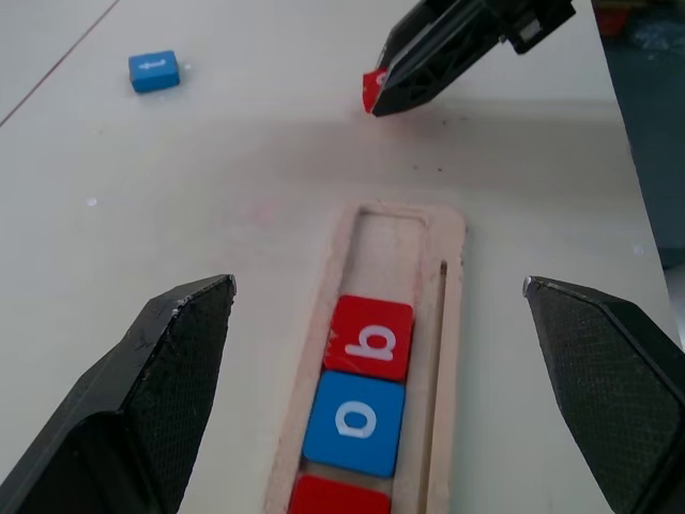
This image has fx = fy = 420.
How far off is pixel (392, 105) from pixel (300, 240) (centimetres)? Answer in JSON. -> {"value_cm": 9.3}
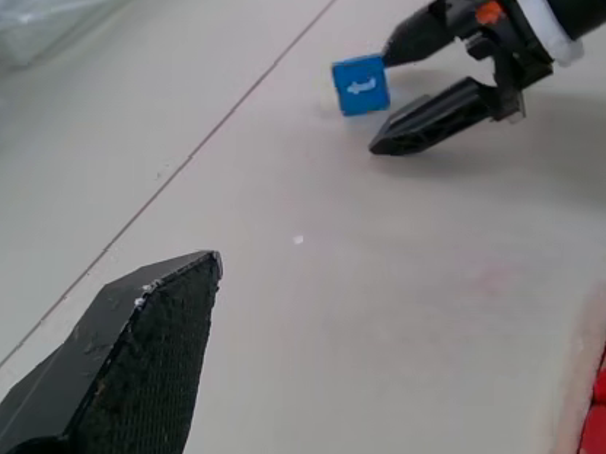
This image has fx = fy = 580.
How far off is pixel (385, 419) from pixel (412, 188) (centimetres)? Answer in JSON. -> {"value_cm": 12.1}
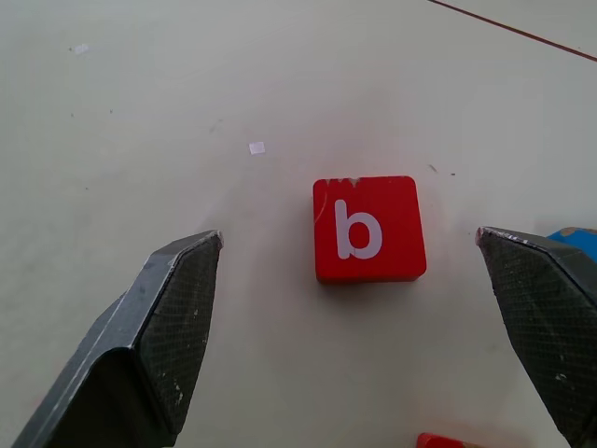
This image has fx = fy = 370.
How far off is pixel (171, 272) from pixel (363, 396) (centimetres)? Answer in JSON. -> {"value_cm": 5.9}
